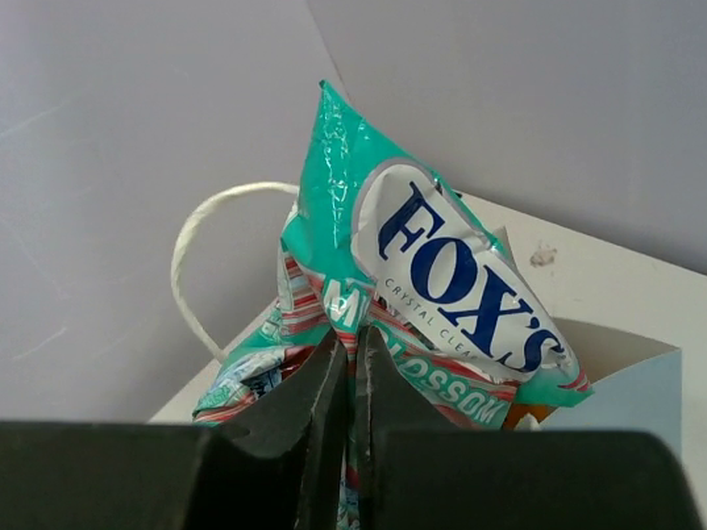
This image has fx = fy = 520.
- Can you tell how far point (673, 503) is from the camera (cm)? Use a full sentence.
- Point (673, 503) appears at a camera distance of 3.0 cm.
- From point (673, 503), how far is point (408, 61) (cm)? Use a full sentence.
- From point (673, 503) to point (408, 61) it is 60.8 cm.
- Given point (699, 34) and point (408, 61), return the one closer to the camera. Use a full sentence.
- Of point (408, 61) and point (699, 34), the one nearer the lens is point (699, 34).
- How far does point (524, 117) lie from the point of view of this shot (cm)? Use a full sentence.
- Point (524, 117) is at a depth of 52.4 cm.
